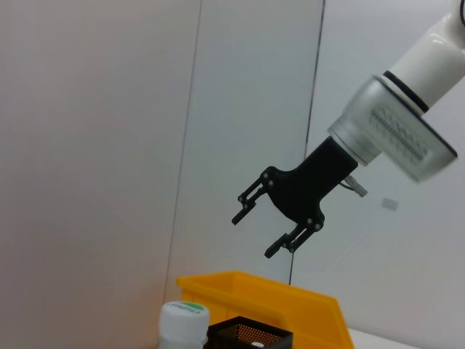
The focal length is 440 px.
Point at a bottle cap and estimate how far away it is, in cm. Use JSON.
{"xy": [184, 317], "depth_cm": 27.1}
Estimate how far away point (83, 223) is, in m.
0.548
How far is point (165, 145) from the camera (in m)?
0.652
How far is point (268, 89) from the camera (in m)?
0.873
